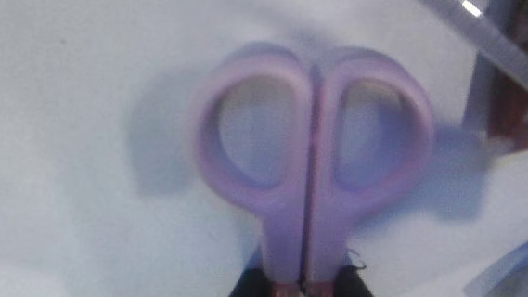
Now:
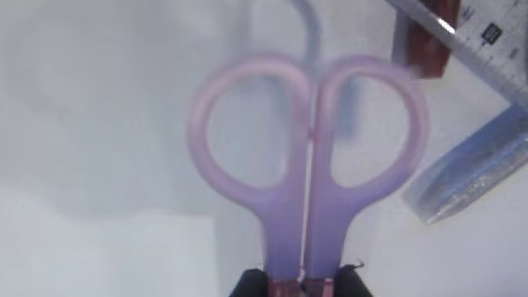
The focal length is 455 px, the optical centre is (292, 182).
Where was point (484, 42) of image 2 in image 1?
out of view
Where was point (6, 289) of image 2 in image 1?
out of view
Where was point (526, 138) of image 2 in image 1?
out of view
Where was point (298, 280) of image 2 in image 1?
moved
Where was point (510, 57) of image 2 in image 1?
out of view
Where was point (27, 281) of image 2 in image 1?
out of view
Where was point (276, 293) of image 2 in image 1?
moved
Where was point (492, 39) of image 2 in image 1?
out of view
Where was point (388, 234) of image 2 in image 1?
out of view
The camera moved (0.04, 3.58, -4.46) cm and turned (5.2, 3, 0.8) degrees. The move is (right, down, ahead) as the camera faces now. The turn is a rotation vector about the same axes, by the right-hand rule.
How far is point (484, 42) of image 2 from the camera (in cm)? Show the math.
Same point in image 1: out of view, so can't triangulate
Depth by eye ≈ 14.0 cm
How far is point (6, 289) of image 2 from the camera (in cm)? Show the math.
Same point in image 1: out of view, so can't triangulate
Depth by eye ≈ 16.5 cm
